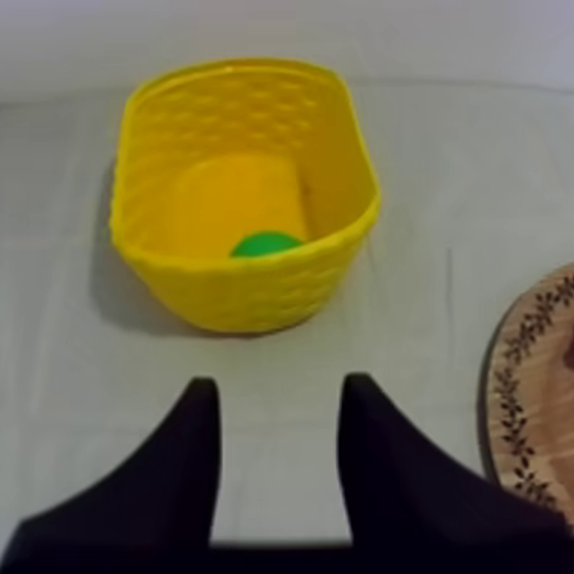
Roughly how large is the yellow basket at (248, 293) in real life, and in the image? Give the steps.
True size: about 19.8 cm
Edges: (112, 196), (380, 196)
Apparent size = 380 - 112 = 268 px
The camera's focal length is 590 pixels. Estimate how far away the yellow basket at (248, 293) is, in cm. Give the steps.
Depth = focal length * true size / apparent size = 590 * 19.8 / 268 = 43.6 cm
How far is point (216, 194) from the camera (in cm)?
56.6
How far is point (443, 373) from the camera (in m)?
0.459
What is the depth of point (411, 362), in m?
0.466
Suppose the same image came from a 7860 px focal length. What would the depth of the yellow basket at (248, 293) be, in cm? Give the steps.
Depth = focal length * true size / apparent size = 7860 * 19.8 / 268 = 580.7 cm
